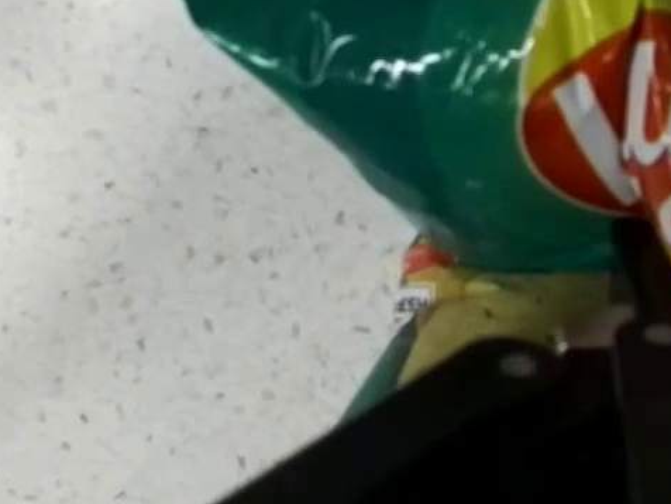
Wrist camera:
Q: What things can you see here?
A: Shiny green packaging, another yellowish packet, a speckled pale surface and dark gripper parts.
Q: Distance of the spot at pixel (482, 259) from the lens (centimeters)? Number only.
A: 16
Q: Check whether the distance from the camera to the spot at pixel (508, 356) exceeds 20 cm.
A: No
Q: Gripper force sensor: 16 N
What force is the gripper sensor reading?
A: 16 N
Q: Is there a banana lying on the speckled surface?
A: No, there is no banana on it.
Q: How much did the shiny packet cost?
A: Can't tell from the photo.
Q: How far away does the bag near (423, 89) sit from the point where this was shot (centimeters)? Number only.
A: 14
